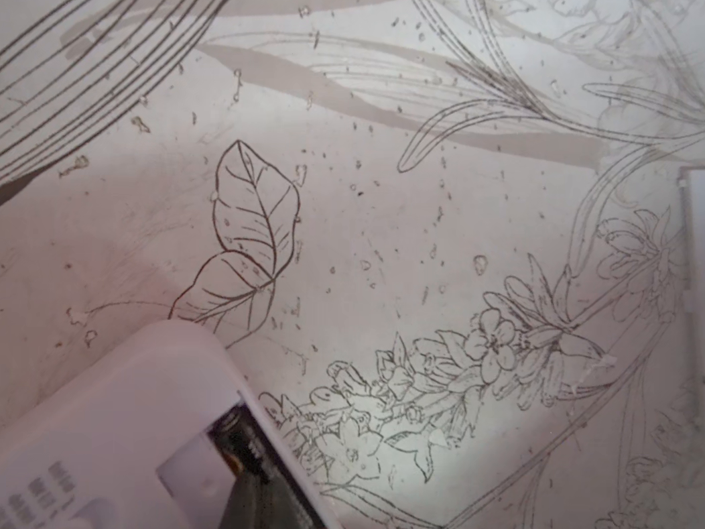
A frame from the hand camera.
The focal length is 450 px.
1. Compute the depth of point column 256, row 503 in camera coordinates.
Options: 3.3 inches | 1.8 inches
3.3 inches
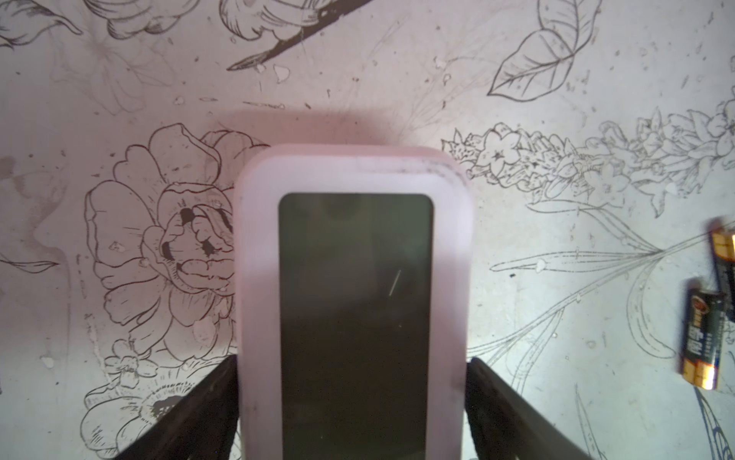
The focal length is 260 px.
2. Compute the depth of point column 254, row 230 in camera coordinates.
Options: 4.3 inches | 6.3 inches | 9.3 inches | 2.9 inches
2.9 inches
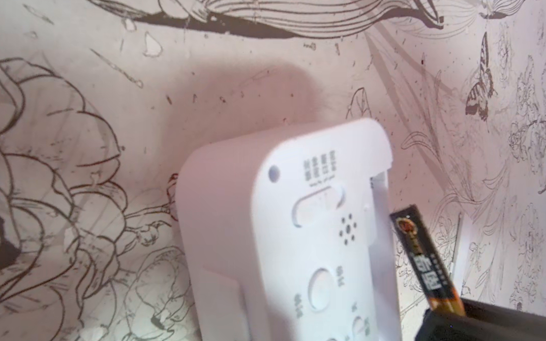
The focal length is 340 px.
3. Compute the depth of point column 450, row 208 in camera coordinates.
Options: 23.2 inches | 12.1 inches
12.1 inches
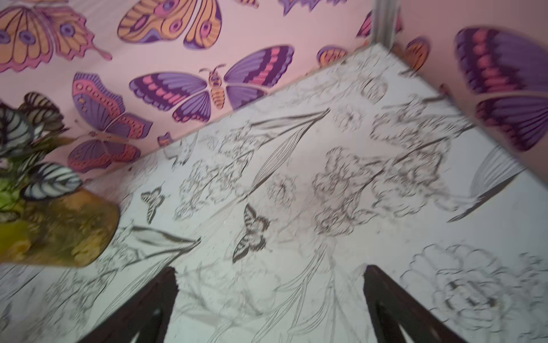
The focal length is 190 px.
4. Compute the depth of point column 232, row 316 in camera coordinates.
Options: 18.9 inches | 10.5 inches
10.5 inches
